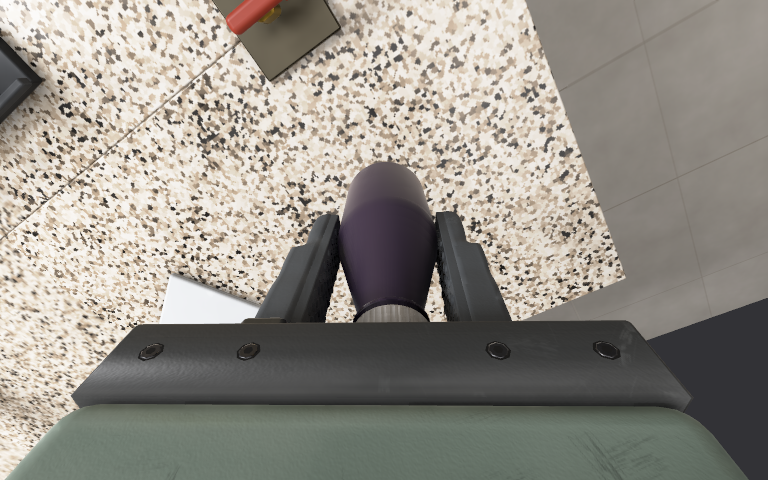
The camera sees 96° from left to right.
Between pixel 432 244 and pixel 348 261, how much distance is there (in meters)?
0.034

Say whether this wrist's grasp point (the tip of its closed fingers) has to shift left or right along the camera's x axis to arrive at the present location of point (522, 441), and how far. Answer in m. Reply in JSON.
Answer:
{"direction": "right", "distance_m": 0.019}

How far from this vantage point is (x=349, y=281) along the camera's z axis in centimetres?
12.5

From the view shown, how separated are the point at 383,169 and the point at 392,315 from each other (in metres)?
0.101

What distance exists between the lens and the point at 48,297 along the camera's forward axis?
42.8 cm

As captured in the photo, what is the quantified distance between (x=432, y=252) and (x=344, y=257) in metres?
0.034

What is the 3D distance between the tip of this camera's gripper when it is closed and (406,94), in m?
0.188

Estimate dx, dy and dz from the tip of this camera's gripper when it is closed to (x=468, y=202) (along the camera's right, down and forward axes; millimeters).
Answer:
(83, -34, 186)

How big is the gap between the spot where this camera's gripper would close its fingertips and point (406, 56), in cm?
19.6

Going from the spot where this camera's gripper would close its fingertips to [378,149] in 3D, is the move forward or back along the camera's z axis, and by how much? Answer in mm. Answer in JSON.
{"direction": "forward", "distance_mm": 164}

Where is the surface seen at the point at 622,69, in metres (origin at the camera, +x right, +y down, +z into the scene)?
(0.752, -0.538, 1.100)

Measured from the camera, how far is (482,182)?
34.0 centimetres

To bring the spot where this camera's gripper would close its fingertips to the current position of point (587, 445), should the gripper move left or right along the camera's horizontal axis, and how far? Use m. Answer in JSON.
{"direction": "right", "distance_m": 0.028}

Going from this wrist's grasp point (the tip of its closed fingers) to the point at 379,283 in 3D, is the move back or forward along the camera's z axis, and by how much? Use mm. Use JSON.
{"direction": "back", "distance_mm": 55}

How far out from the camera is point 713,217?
52.12 inches

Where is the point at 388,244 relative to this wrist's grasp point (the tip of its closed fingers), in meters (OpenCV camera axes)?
(0.000, 0.005, -0.042)

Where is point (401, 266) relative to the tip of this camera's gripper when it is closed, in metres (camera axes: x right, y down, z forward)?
(0.004, 0.013, -0.049)

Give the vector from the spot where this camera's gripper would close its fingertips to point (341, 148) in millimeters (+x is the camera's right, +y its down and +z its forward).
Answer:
(-42, -82, 165)

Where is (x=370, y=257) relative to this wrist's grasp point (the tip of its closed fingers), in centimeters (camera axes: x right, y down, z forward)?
(-0.6, 1.0, -4.5)

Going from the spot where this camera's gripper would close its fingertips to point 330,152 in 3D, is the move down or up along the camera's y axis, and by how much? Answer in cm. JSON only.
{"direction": "up", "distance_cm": 7.9}
